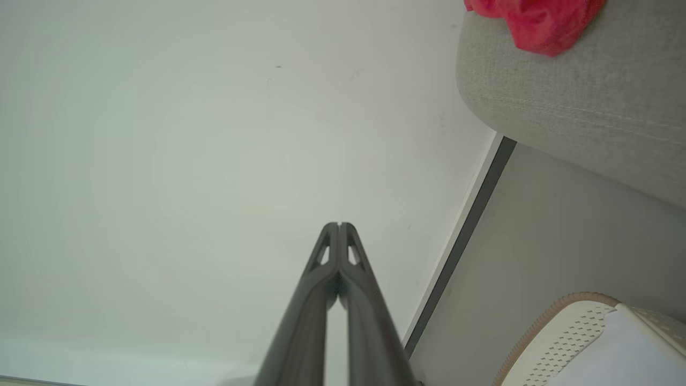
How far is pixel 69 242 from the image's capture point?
0.682 metres

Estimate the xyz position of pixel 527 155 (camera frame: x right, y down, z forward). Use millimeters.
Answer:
(444, -141, 622)

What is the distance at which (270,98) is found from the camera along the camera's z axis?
1.857 feet

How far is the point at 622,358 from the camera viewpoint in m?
0.333

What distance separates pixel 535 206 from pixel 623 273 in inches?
8.52

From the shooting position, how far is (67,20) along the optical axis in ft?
1.517

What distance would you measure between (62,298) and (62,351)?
0.297m

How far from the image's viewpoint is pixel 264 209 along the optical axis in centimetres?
69.1

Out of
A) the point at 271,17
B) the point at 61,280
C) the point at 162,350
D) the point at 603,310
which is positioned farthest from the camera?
the point at 162,350

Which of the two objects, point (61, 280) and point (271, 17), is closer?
point (271, 17)

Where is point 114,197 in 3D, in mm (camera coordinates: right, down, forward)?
(-571, -43, 639)

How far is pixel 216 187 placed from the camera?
0.651 m

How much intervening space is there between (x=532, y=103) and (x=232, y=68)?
1.766ft

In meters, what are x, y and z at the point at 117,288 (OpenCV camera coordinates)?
(-0.685, 0.227, 0.774)

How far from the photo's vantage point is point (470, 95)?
33.4cm

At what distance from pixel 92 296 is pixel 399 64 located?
1.082m

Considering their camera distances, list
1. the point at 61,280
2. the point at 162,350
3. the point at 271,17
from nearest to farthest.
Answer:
the point at 271,17, the point at 61,280, the point at 162,350

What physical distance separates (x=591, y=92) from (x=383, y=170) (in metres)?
0.497

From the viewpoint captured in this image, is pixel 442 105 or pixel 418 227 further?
pixel 418 227

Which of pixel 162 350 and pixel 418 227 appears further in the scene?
pixel 162 350

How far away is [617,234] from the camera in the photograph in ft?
1.354

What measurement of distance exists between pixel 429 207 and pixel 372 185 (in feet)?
0.577

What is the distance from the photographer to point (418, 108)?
1.957ft
